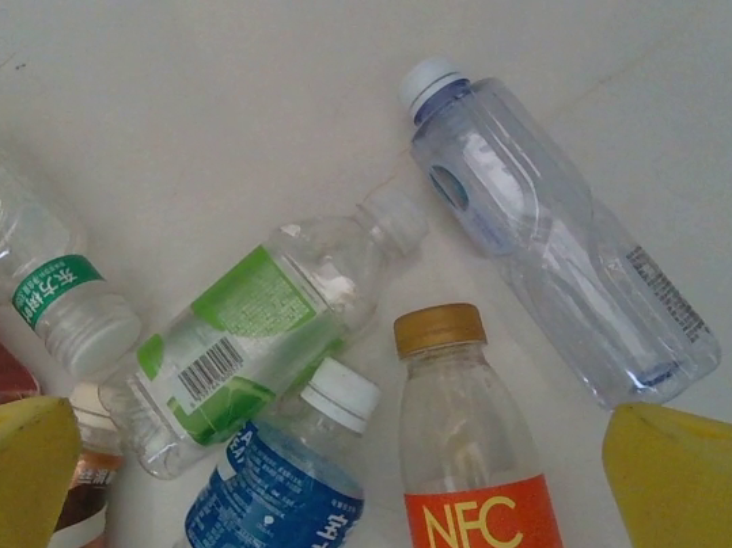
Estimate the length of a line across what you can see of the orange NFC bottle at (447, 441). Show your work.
Actual size: about 5.4 cm
Endpoints: (400, 450), (528, 428)
Apparent size = sqrt((528 - 400)^2 + (450 - 428)^2) = 130 px
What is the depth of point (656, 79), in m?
0.288
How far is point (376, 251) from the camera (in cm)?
23.9
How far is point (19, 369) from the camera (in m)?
0.270
